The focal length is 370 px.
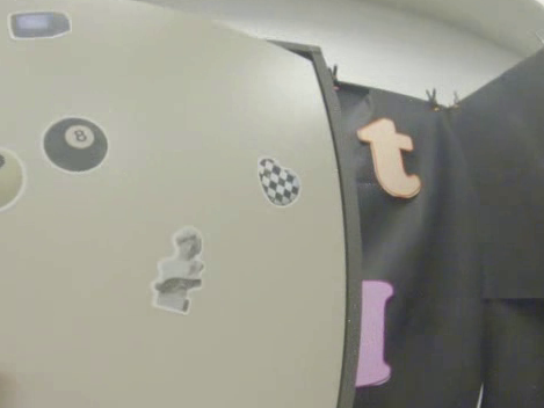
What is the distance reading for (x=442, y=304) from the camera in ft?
3.078

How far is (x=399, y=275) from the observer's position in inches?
37.19

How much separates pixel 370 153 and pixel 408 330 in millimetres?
551

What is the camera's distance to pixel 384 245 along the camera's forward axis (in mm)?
965

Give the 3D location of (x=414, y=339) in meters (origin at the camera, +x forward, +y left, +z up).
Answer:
(0.896, -0.412, -0.367)

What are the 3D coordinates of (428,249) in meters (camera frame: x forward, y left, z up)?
(0.984, -0.452, -0.111)

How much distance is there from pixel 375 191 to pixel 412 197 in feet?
0.403

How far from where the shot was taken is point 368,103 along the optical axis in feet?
3.668

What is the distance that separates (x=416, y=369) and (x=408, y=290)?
0.240 metres

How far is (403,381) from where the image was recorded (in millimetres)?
853

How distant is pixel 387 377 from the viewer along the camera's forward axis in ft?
2.779

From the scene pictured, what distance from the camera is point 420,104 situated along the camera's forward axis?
1.157m

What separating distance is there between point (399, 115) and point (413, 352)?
0.787m

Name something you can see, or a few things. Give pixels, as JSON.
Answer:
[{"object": "shoe cabinet", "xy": [128, 336]}]

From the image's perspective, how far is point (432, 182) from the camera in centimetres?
105.7
